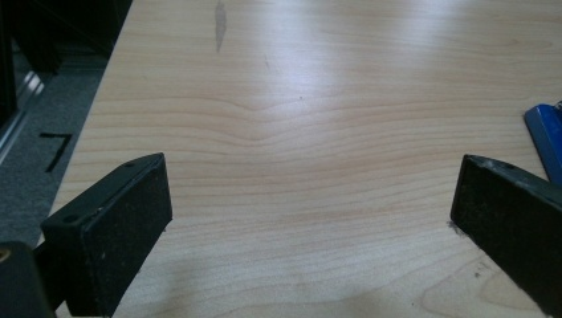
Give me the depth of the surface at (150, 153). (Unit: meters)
That's 0.144 meters.
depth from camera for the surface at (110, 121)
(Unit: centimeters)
The depth is 15.4 centimeters.
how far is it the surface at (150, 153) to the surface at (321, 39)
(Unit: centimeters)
Best guess: 17.2 centimeters.
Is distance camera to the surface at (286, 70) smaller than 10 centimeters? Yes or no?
No.
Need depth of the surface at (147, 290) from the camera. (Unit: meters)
Roughly 0.103 meters from the viewpoint.
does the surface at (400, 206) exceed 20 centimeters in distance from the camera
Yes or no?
No.
